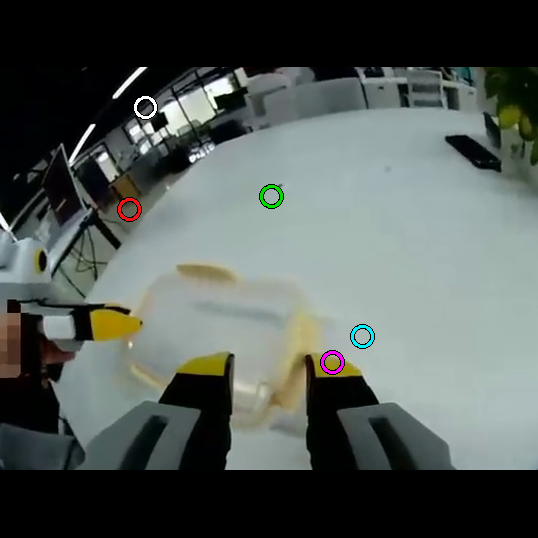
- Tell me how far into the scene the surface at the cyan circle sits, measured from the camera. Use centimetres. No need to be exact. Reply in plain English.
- Roughly 18 centimetres from the viewpoint.
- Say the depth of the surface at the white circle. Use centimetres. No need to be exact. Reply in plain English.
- I'd say 366 centimetres.
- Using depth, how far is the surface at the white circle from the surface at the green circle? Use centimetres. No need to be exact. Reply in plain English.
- Best guess: 587 centimetres.
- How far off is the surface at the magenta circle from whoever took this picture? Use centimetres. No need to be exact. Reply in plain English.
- Maybe 10 centimetres.
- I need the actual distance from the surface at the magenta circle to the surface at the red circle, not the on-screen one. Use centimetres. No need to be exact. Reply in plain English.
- I'd say 488 centimetres.
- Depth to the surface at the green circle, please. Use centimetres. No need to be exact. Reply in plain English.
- 39 centimetres.
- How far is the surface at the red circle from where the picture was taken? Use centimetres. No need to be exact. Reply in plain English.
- I'd estimate 377 centimetres.
